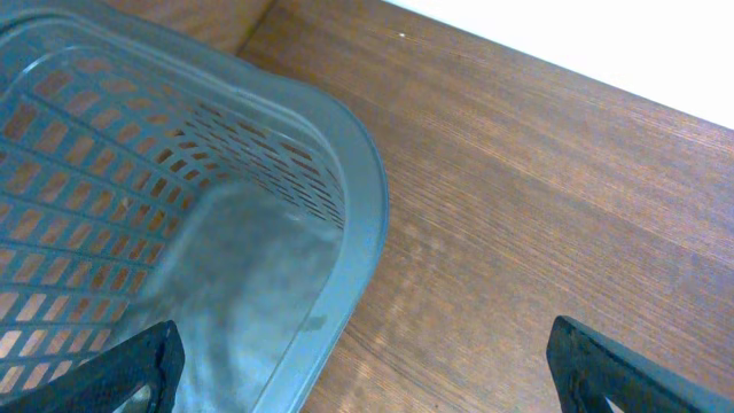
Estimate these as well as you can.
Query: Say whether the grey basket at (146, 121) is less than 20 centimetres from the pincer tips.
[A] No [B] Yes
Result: [A]
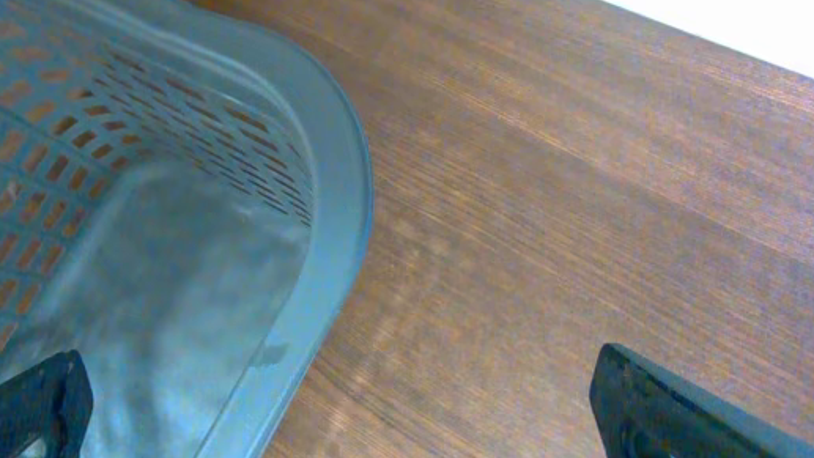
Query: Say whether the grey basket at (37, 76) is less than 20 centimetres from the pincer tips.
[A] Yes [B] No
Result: [B]
